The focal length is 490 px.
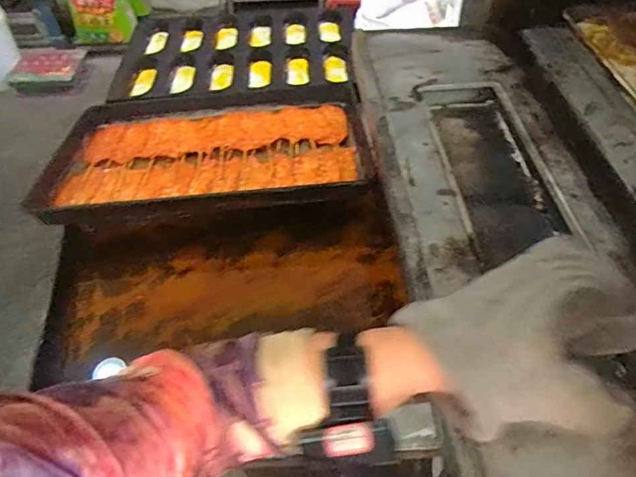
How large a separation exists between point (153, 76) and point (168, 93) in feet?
0.204

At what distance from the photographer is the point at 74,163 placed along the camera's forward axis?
0.929m

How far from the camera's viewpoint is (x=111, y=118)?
3.504 ft

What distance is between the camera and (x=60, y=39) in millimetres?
2457

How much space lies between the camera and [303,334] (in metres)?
0.383

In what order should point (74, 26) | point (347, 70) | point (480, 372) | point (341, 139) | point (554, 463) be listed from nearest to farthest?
point (480, 372), point (554, 463), point (341, 139), point (347, 70), point (74, 26)

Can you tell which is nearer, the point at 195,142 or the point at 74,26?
the point at 195,142

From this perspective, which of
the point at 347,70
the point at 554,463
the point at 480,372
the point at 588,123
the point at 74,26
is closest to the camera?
the point at 480,372

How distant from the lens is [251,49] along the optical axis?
51.57 inches

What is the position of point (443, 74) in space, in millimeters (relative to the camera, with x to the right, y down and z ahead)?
(216, -282, 840)

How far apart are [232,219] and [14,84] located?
6.969 ft

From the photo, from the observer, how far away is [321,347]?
1.230 ft

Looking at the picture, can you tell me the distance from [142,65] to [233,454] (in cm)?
111.1

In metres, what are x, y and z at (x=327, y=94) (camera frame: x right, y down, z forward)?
(0.023, -0.336, 1.133)

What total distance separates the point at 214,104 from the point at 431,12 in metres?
0.945

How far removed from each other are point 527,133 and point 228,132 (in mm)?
613

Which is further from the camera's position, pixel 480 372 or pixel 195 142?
pixel 195 142

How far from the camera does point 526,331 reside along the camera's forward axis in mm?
332

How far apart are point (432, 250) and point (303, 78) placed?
2.658ft

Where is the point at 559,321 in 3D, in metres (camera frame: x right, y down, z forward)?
(0.167, 0.057, 0.338)

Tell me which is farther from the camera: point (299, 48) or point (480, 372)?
point (299, 48)

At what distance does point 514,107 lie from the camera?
78.0 cm

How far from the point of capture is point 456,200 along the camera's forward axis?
2.103 ft
